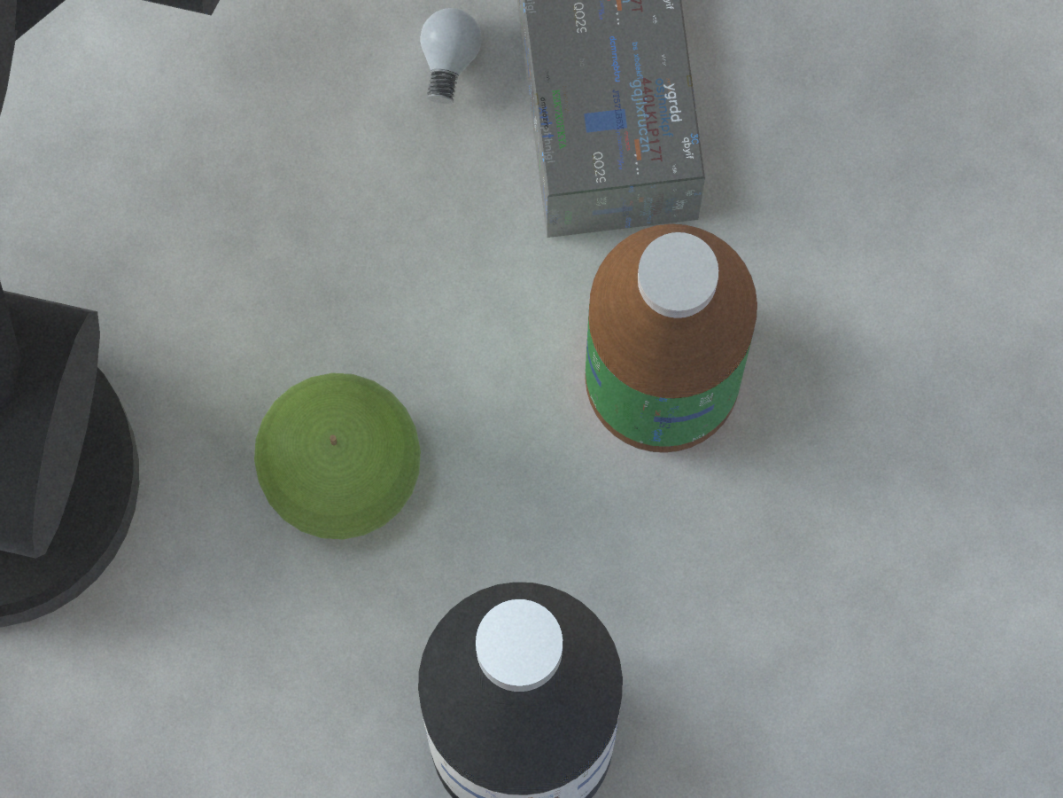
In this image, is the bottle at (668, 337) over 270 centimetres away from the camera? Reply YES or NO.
NO
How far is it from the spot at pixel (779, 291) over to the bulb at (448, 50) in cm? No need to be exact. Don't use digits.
seventeen centimetres
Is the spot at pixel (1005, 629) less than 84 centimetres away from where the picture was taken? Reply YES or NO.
NO
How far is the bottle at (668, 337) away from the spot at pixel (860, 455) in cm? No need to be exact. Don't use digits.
nineteen centimetres
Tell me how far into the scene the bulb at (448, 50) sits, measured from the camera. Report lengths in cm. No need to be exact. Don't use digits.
one hundred seventy-nine centimetres
